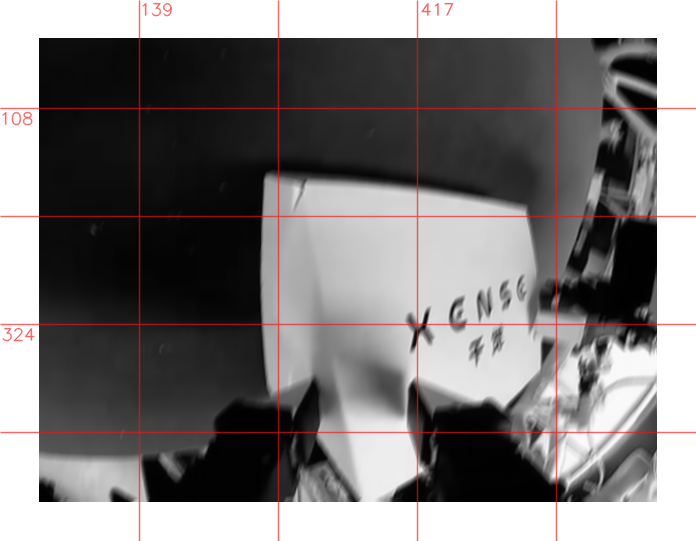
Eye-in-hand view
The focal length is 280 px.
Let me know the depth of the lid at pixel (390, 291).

About 4.2 inches from the camera.

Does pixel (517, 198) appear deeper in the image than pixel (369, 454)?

Yep.

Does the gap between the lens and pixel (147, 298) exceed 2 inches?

Yep.

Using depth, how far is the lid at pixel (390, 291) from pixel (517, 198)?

Just about 9.2 inches.

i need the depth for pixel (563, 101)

Its depth is about 9.3 inches.

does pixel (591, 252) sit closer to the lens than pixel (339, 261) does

Nope.

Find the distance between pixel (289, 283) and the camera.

Maybe 4.3 inches.

